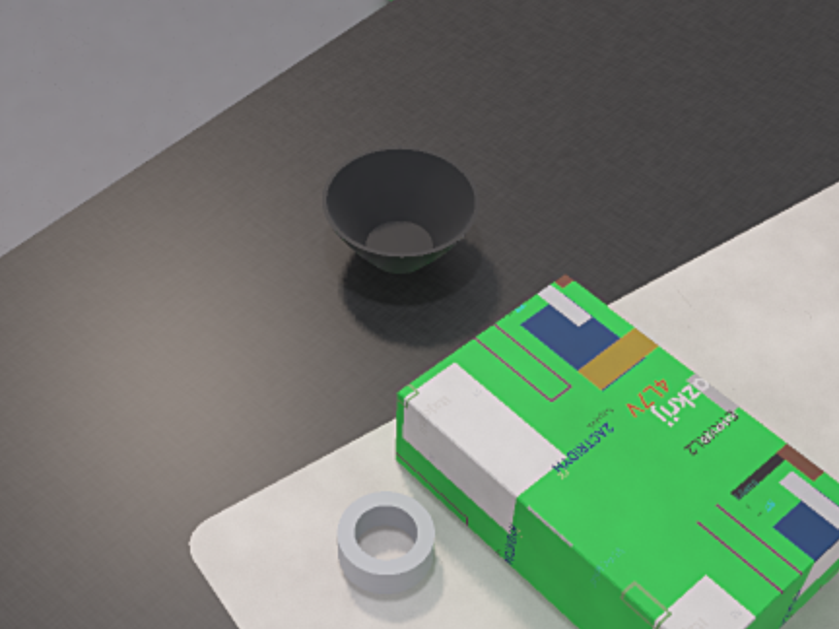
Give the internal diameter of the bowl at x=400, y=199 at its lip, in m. 0.09
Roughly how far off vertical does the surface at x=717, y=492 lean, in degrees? 90
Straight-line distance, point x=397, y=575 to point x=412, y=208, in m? 0.26
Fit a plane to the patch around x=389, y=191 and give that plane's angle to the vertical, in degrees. 33
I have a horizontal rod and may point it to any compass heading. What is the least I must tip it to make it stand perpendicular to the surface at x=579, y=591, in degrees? 0
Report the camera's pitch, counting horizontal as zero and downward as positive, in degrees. 49
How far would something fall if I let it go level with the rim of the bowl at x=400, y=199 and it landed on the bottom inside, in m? 0.04
